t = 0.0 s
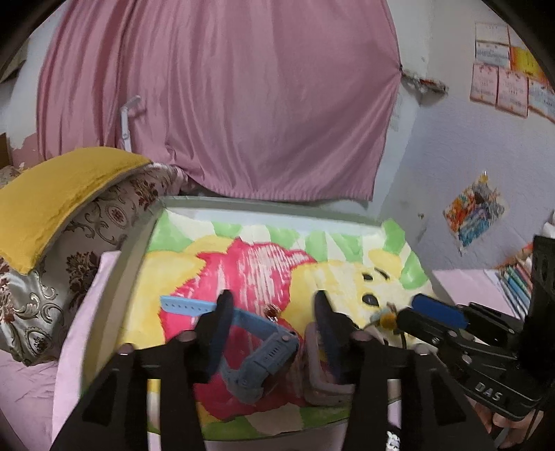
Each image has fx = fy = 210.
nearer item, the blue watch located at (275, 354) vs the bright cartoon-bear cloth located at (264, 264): the blue watch
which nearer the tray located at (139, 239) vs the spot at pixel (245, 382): the spot at pixel (245, 382)
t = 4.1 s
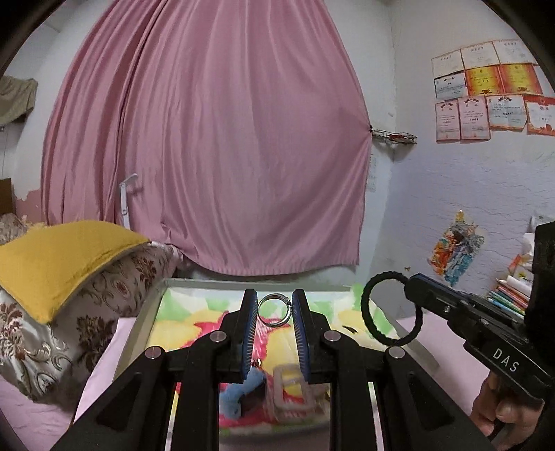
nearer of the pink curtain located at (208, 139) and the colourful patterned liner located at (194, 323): the colourful patterned liner
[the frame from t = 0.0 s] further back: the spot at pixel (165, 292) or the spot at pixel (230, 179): the spot at pixel (230, 179)
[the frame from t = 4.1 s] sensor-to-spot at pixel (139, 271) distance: 25.5 inches
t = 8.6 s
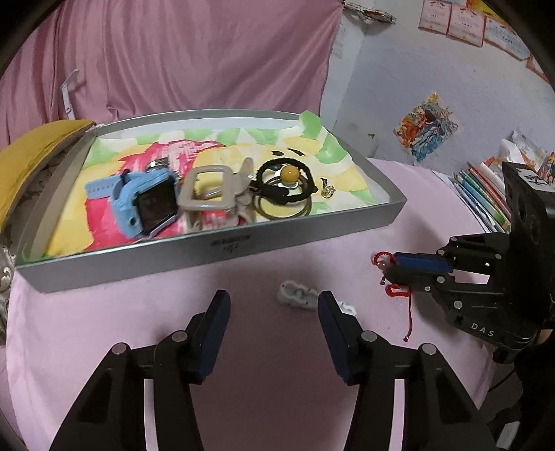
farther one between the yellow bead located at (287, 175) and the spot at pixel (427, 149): the spot at pixel (427, 149)
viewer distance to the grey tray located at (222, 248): 5.0 inches
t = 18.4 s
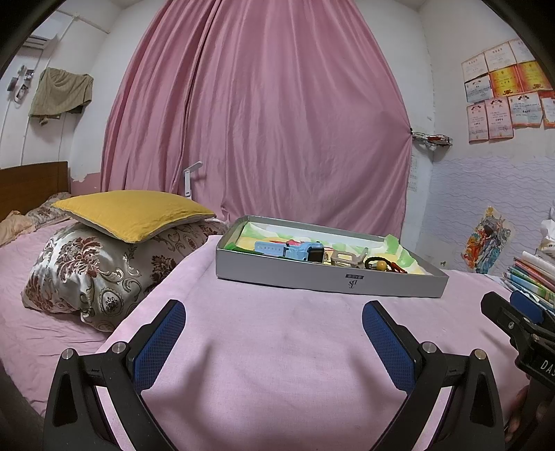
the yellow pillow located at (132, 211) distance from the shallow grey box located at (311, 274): 19.4 inches
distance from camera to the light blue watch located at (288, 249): 11.0 inches
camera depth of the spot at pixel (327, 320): 7.7 inches
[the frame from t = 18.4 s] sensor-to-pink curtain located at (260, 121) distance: 49.6 inches
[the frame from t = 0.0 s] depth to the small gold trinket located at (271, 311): 7.2 inches
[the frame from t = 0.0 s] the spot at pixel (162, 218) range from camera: 9.5 inches
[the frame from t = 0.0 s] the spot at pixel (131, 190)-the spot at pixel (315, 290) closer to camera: the spot at pixel (315, 290)
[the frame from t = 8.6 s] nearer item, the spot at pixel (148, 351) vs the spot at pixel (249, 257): the spot at pixel (148, 351)
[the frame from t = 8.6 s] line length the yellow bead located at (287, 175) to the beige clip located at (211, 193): 2.8 inches
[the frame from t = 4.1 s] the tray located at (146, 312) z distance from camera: 9.1 inches
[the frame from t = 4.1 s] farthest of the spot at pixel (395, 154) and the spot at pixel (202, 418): the spot at pixel (395, 154)
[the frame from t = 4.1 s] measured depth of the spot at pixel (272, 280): 56.7 inches
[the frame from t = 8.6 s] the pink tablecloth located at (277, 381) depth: 3.9 inches
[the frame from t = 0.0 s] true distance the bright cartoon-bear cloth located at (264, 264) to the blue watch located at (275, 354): 5.0 inches
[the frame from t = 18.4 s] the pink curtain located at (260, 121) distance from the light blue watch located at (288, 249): 50.2 inches
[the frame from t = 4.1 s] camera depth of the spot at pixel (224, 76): 37.8 inches
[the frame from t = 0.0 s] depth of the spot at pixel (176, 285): 7.1 inches
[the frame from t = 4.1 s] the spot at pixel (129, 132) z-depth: 38.3 inches
